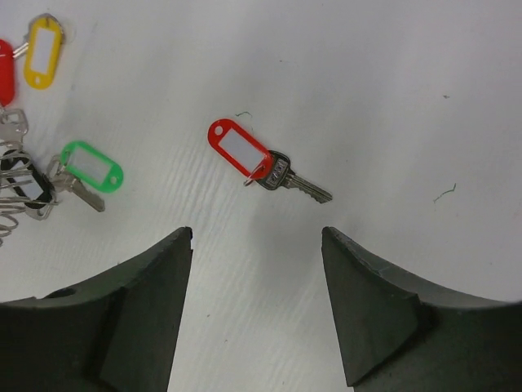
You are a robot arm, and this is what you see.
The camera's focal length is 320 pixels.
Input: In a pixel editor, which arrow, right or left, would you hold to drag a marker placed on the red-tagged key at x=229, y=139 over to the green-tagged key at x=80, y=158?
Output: left
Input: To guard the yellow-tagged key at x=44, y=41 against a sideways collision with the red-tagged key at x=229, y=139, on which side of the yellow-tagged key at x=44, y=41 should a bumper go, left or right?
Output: right
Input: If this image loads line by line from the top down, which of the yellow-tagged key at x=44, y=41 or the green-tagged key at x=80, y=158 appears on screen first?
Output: the yellow-tagged key
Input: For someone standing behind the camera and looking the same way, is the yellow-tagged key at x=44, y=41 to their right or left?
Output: left
